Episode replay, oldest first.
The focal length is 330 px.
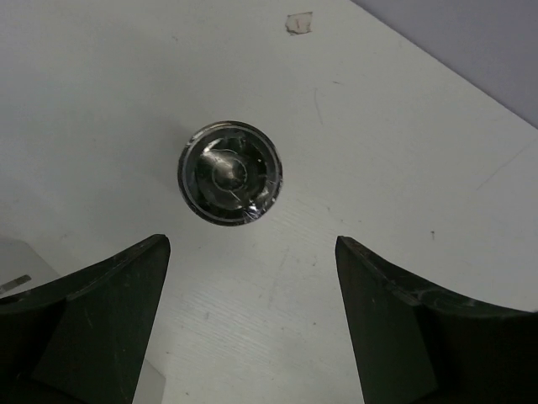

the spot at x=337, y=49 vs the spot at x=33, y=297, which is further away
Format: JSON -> {"value": "spot at x=337, y=49"}
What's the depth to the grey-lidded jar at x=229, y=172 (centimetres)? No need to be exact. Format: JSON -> {"value_cm": 20}
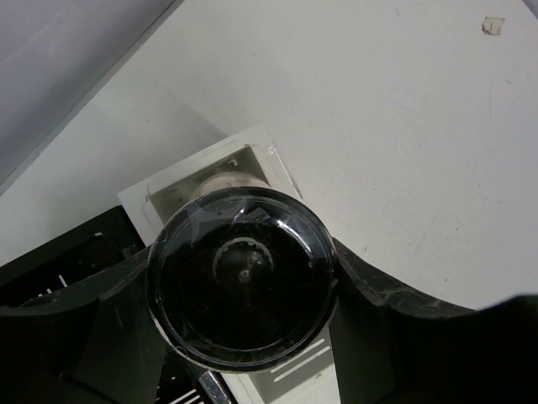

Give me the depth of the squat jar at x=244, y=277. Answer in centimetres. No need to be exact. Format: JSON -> {"value_cm": 11}
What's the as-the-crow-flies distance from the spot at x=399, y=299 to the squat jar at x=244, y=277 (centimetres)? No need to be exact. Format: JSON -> {"value_cm": 5}
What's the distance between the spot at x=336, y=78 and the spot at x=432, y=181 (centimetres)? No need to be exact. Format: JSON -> {"value_cm": 16}
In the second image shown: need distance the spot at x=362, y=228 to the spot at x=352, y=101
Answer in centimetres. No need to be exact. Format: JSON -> {"value_cm": 14}
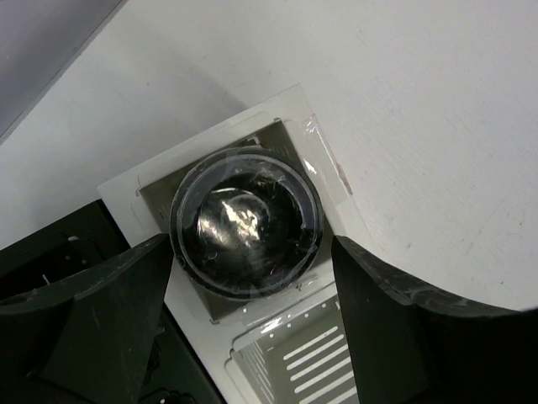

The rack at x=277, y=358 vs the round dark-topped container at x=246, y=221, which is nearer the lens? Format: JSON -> {"value": "round dark-topped container"}
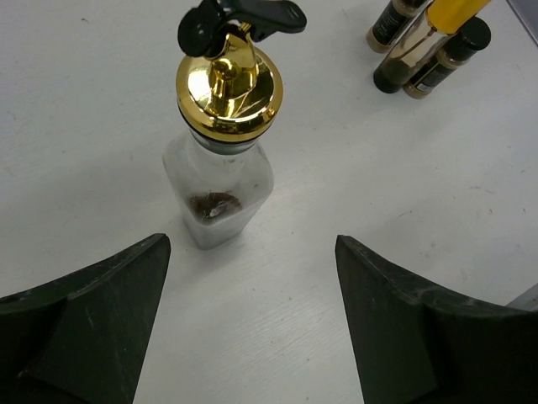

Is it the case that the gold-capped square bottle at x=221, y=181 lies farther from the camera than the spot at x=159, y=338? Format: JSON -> {"value": false}
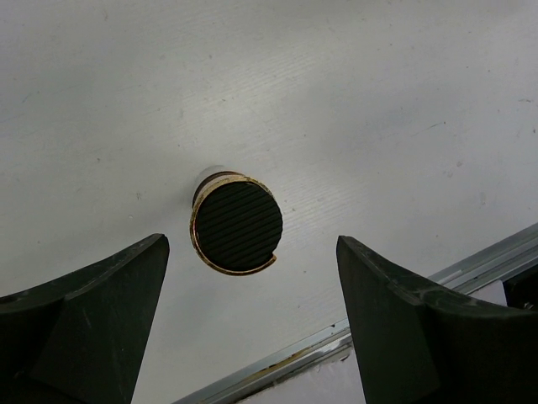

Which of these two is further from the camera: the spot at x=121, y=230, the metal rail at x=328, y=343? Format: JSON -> {"value": "metal rail at x=328, y=343"}
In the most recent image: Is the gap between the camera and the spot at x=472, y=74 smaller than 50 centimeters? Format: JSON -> {"value": true}
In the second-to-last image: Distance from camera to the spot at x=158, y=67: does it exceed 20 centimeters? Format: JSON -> {"value": true}
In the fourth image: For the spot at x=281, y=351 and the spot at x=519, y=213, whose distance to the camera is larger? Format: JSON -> {"value": "spot at x=519, y=213"}
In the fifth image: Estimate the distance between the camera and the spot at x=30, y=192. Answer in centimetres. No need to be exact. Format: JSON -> {"value_cm": 28}
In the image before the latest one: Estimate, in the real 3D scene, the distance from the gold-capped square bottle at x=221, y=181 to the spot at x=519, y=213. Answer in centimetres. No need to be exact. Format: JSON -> {"value_cm": 45}
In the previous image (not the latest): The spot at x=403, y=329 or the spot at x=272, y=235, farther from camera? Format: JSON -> {"value": "spot at x=272, y=235"}
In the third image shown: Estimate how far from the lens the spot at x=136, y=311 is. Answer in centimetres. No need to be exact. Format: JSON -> {"value_cm": 11}
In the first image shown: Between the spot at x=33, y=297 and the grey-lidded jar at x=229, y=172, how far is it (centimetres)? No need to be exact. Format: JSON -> {"value_cm": 13}
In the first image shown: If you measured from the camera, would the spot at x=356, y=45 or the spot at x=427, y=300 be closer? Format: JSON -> {"value": "spot at x=427, y=300"}
